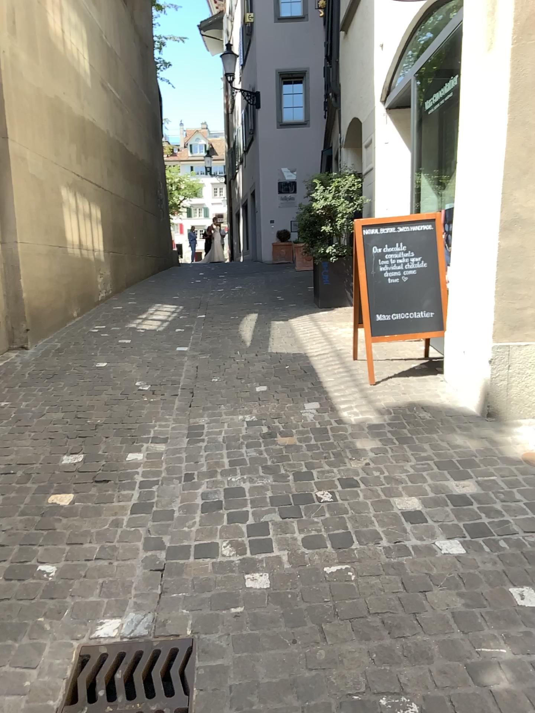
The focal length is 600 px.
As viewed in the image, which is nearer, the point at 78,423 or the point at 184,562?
the point at 184,562

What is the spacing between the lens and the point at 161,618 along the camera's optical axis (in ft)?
6.74

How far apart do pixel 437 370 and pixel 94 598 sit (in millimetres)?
3137

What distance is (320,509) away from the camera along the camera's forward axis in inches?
105

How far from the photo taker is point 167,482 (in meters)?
2.97

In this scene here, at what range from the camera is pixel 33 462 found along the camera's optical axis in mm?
3193

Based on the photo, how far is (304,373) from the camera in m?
4.65

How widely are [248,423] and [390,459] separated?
0.96 meters

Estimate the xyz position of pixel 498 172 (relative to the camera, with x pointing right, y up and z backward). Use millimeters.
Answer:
(1297, 1024, -3361)

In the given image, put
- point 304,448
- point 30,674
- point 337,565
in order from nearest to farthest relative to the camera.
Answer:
point 30,674 → point 337,565 → point 304,448

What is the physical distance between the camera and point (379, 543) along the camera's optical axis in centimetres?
241

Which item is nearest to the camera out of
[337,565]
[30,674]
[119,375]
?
[30,674]

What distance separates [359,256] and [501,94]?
1.46 m

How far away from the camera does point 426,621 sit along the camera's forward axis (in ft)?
6.48

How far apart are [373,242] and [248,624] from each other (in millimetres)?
3502

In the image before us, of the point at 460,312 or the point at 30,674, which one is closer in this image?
the point at 30,674

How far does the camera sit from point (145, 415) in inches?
152

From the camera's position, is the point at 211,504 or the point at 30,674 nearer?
the point at 30,674

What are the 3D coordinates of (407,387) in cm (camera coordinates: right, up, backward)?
(97, -23, -418)

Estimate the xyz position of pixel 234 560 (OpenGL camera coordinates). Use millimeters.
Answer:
(-136, -807, -2342)

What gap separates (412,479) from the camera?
2.90 meters

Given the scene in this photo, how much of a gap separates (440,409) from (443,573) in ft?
5.40

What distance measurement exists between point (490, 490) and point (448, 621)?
0.94 meters
